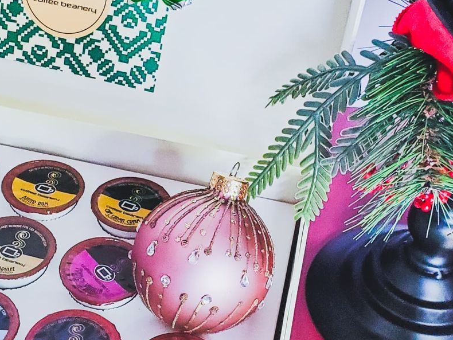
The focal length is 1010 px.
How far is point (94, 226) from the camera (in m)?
0.57
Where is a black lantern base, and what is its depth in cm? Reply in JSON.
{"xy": [407, 303], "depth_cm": 56.1}
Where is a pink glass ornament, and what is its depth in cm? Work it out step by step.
Location: (204, 258)
Endpoints: (179, 329), (232, 176)
Size in pixels = sqrt((232 - 179)**2 + (329 - 176)**2) = 162 px
True size ~ 7.8 cm
Depth = focal length * true size / size in pixels = 1010 * 7.8 / 162 = 48.6 cm
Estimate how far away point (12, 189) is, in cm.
57.1
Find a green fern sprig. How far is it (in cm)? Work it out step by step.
Location: (319, 78)
Endpoints: (267, 104), (356, 63)
Size in pixels = sqrt((356 - 267)**2 + (104 - 63)**2) = 98 px
True size ~ 4.9 cm
Depth = focal length * true size / size in pixels = 1010 * 4.9 / 98 = 50.5 cm
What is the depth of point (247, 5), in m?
0.55
